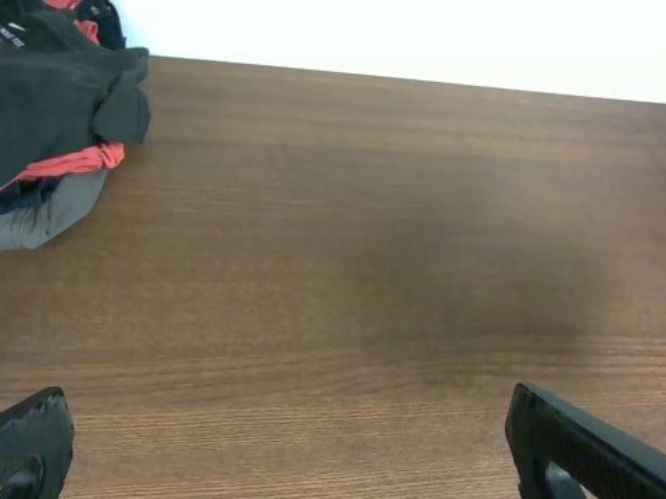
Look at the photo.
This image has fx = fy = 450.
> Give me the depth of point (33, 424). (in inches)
~3 inches.
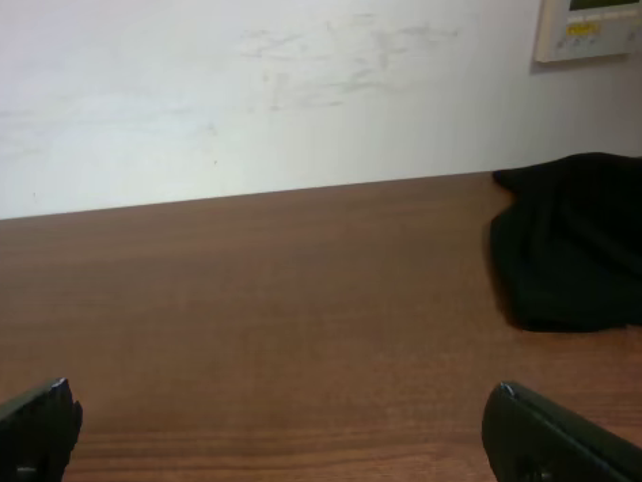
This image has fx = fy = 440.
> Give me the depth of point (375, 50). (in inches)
~22 inches.
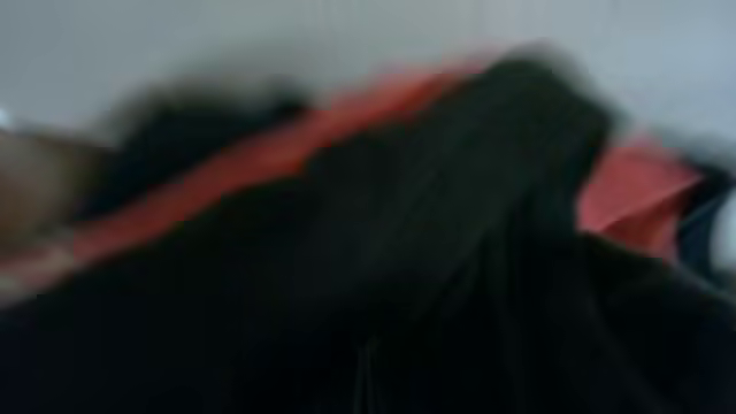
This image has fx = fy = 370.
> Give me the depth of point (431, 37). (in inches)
~12 inches.
